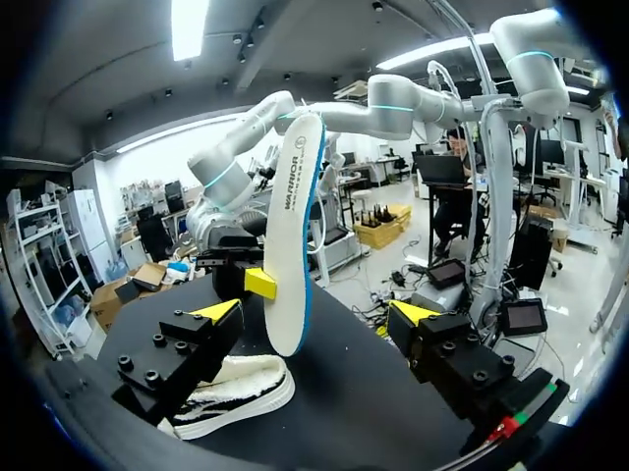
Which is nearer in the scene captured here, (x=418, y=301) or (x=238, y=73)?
(x=418, y=301)

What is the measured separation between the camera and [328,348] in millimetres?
300

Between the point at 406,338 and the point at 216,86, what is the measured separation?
4.96m

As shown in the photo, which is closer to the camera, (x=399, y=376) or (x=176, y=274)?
(x=399, y=376)

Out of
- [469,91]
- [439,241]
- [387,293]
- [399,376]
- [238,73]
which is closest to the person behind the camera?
[399,376]

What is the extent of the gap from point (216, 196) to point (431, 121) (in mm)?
659

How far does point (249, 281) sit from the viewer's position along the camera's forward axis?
216 mm

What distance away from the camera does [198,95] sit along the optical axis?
314.2cm

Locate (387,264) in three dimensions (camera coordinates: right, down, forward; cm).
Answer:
(68.8, 33.2, 191.0)

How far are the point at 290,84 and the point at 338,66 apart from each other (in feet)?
4.02

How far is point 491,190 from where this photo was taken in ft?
1.84

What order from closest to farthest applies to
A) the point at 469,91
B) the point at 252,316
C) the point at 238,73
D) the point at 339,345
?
the point at 339,345
the point at 252,316
the point at 238,73
the point at 469,91

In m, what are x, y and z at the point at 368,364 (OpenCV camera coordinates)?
(0.076, 0.199, 0.253)

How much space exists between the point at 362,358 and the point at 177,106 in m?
4.87

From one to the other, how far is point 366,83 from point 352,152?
222.0cm

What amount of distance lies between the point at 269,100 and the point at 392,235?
85.71 inches

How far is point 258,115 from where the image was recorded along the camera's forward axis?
1.525ft

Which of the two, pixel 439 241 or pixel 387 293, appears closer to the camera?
pixel 387 293

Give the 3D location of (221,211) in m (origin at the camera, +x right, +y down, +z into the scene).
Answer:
(-0.196, -0.039, 0.398)

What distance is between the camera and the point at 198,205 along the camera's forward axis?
393 mm

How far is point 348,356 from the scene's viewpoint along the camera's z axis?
27.7cm

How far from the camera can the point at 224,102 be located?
3.50 metres

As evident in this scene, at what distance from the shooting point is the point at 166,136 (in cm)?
338.0
